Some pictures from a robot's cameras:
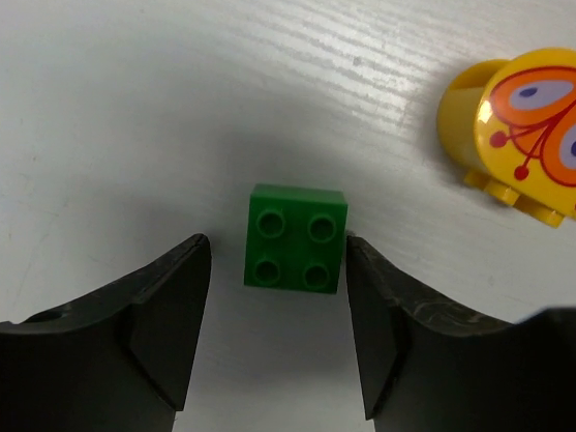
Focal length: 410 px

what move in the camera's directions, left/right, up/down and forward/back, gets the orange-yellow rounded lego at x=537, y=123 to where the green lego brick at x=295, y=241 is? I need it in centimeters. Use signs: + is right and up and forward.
[-6.6, -3.4, +2.2]

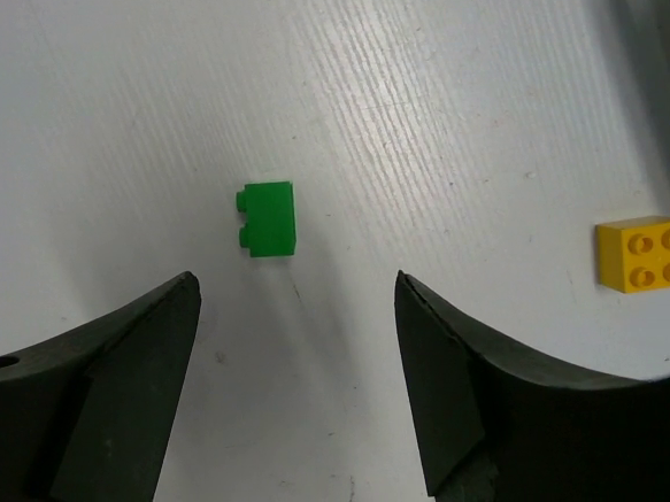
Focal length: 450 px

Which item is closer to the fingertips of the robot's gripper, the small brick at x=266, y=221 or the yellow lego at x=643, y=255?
small brick

